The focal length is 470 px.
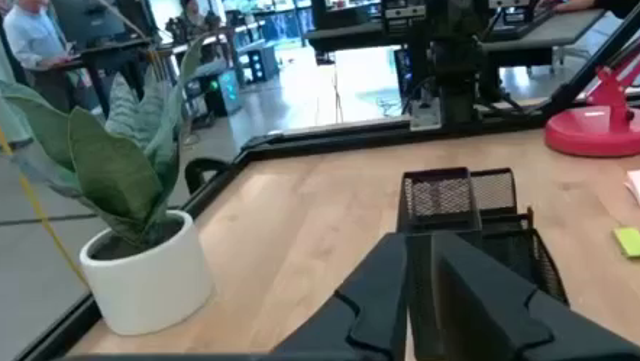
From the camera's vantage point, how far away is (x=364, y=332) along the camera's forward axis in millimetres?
62

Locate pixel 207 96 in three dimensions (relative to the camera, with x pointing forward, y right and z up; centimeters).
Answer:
(467.5, -107.7, 81.9)

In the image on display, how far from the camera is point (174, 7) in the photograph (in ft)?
17.13

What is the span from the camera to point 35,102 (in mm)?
328

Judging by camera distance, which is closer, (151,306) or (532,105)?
(151,306)

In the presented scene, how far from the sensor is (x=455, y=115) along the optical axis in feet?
2.37

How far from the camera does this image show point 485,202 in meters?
0.47

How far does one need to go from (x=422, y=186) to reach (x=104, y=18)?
455.5 cm

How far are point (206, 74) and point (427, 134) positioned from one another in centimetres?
427.6

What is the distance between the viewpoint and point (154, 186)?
0.40 metres

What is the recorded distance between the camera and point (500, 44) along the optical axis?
1.06 m

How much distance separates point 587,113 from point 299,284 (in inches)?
18.69

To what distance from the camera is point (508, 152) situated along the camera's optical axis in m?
0.62

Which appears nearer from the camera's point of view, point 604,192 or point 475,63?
point 604,192

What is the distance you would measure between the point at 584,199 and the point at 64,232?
3142mm

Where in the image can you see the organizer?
(461, 196)

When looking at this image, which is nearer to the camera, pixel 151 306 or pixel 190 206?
pixel 151 306

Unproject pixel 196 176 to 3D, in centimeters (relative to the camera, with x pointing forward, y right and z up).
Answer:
(76.1, -19.2, 0.7)
